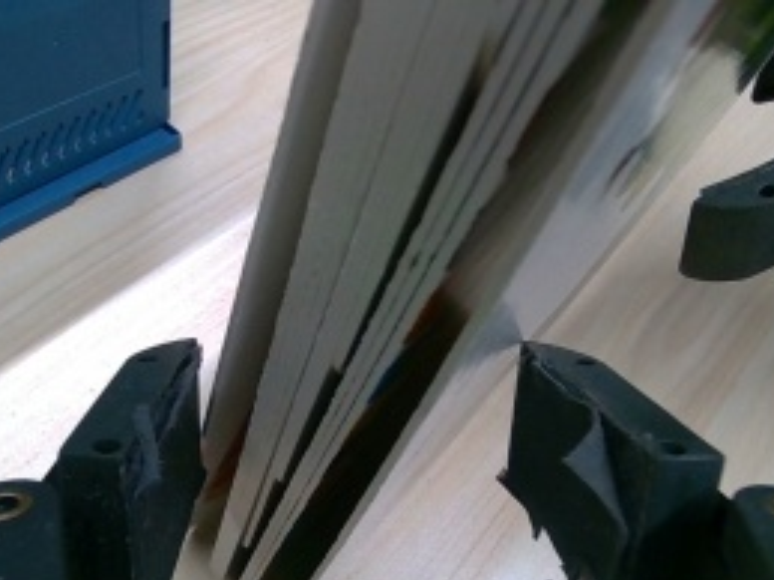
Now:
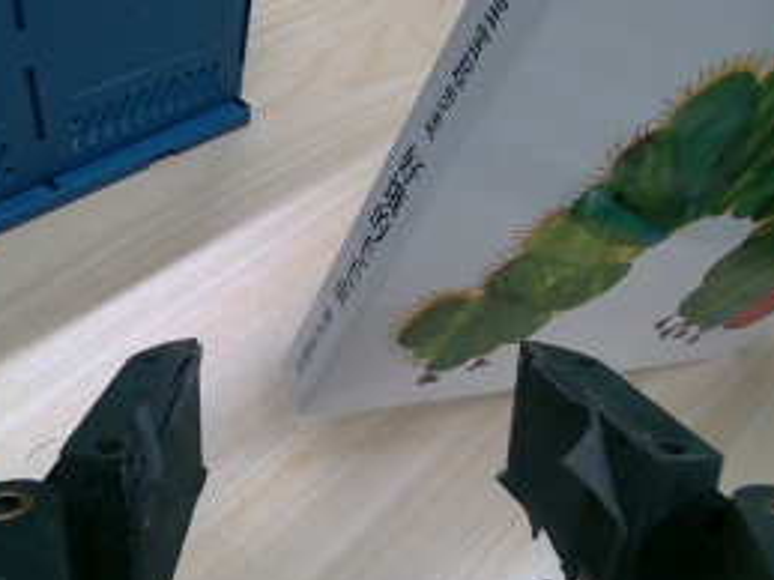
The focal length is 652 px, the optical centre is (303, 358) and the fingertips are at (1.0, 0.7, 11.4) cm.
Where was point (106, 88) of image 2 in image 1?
[17, 126]
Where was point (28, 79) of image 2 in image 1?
out of view
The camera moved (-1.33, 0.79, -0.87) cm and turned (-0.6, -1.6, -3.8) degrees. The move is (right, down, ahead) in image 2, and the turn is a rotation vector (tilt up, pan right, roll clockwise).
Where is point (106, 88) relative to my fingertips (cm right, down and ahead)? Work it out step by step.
In image 1: (17, 126)
Lens distortion: small
Without the rotation = (17, 126) rotated by (0.6, 1.6, 3.8) degrees = (53, 103)
Shift in x = 53 - 106 = -53 px
Pixels from centre = 53 - 303 = -250 px
Depth = (focal length * move right - pixels from centre * move ahead) / shift = (652 * (-1.33) - (-250) * (-0.87)) / (-53) = (-867.16 - 217.5) / (-53) = -1084.66 / (-53) = 20.5 cm
Right of the camera = (x - centre x) * depth / focal length = (106 - 303) * 20.5 / 652 = -6.2 cm
Down from the camera = (y - centre y) * depth / focal length = (88 - 358) * 20.5 / 652 = -8.5 cm
Offset = (right, down, depth) - fingertips = (-6.2, -8.5, 20.5) - (1.0, 0.7, 11.4) = (-7.2, -9.2, 9.1) cm
Between the fingers? no
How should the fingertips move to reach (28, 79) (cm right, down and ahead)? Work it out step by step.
In image 1: out of view, so can't triangulate
Depth by eye: about 18.2 cm
Right of the camera = (x - centre x) * depth / focal length = (28 - 303) * 18.2 / 652 = -7.7 cm
Down from the camera = (y - centre y) * depth / focal length = (79 - 358) * 18.2 / 652 = -7.8 cm
Offset = (right, down, depth) - fingertips = (-7.7, -7.8, 18.2) - (1.0, 0.7, 11.4) = (-8.7, -8.5, 6.8) cm
Between the fingers? no
